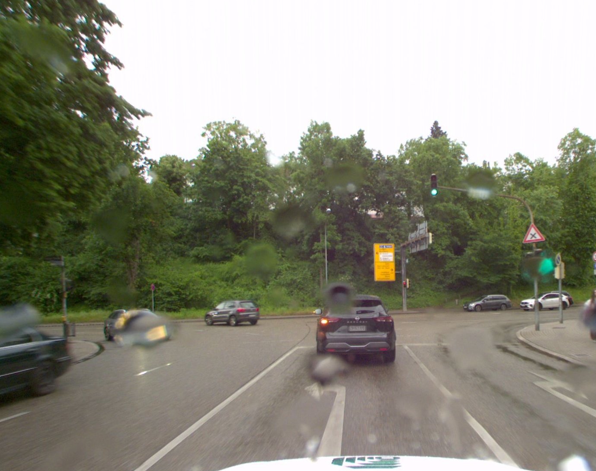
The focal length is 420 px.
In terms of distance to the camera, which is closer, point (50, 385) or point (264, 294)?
point (50, 385)

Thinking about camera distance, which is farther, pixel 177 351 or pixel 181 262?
pixel 181 262

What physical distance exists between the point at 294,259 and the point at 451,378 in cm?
4062

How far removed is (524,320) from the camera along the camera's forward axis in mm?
23142

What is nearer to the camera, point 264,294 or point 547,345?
point 547,345

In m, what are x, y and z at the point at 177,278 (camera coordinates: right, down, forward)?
(-11.31, 4.32, 42.45)

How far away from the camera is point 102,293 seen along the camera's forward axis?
42.6 metres

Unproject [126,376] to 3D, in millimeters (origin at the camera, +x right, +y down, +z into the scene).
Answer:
(-3870, 3209, 9937)

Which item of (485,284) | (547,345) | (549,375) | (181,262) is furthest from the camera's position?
(181,262)

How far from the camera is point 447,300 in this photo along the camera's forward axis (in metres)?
44.7

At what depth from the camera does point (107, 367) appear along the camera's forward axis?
38.1 feet

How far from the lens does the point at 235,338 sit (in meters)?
18.7

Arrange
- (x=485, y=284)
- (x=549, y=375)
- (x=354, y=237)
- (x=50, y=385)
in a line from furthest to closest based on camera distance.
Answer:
(x=354, y=237)
(x=485, y=284)
(x=50, y=385)
(x=549, y=375)

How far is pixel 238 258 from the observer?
150ft

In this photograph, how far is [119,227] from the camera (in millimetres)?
40424

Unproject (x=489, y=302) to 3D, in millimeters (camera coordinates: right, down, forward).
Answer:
(17650, 5936, 36042)

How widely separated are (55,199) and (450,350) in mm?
10634

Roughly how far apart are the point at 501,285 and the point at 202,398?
4477 cm

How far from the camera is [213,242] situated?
5523 centimetres

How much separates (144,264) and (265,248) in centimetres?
1502

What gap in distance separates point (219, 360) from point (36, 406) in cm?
488

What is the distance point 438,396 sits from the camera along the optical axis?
19.1ft

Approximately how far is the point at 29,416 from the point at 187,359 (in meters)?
5.70
